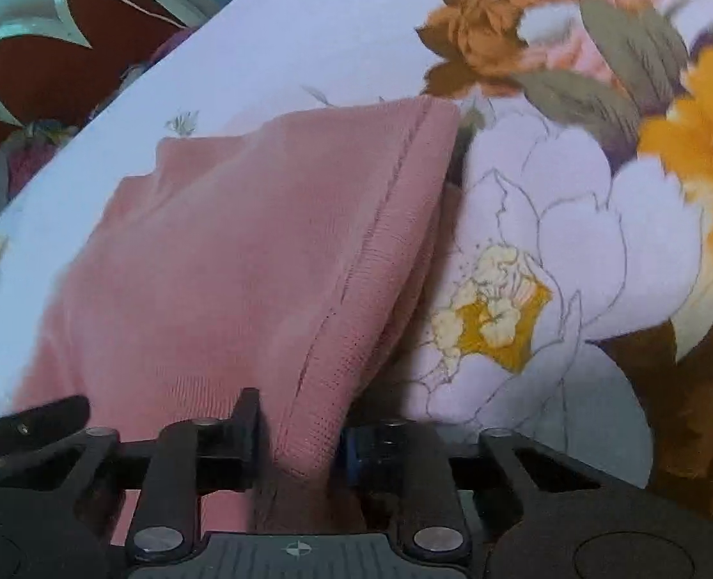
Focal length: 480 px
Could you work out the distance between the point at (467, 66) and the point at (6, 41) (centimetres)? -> ~184.0 cm
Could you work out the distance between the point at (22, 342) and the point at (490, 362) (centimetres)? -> ~45.3 cm
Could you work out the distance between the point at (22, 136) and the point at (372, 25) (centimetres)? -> ~190.4 cm
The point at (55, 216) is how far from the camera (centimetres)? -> I'd estimate 48.6 cm.
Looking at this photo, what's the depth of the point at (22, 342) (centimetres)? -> Somewhere near 39.1 cm.
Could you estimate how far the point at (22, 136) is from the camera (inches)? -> Depth: 59.1 in.
